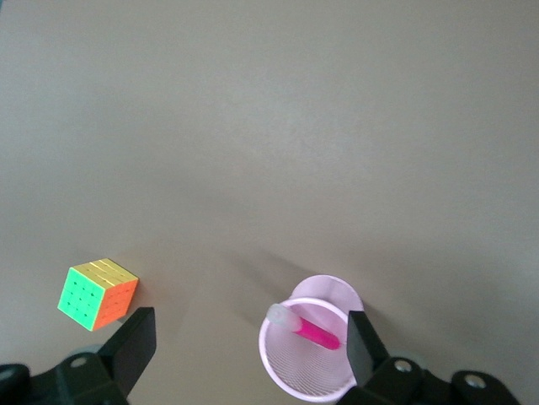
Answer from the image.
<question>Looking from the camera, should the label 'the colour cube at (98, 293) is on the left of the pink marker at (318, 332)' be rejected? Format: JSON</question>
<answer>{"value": "no"}</answer>
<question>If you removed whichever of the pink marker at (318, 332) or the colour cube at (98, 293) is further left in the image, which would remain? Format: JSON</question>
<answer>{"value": "the pink marker"}</answer>
